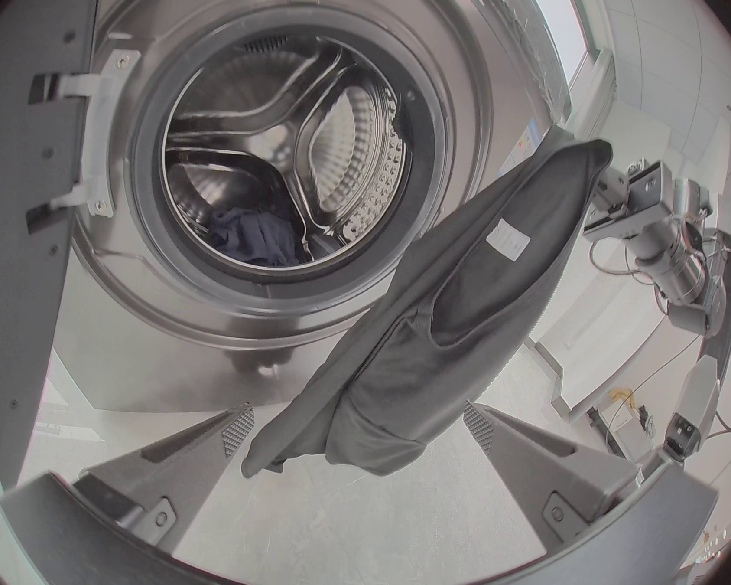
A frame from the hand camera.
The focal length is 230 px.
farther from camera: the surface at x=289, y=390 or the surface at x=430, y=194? The surface at x=289, y=390.
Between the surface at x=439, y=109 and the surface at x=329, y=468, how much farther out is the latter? About 8.7in.
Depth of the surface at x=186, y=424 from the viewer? About 12.5in.
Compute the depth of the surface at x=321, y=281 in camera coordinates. About 12.5in.
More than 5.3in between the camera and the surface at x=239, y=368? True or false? True.
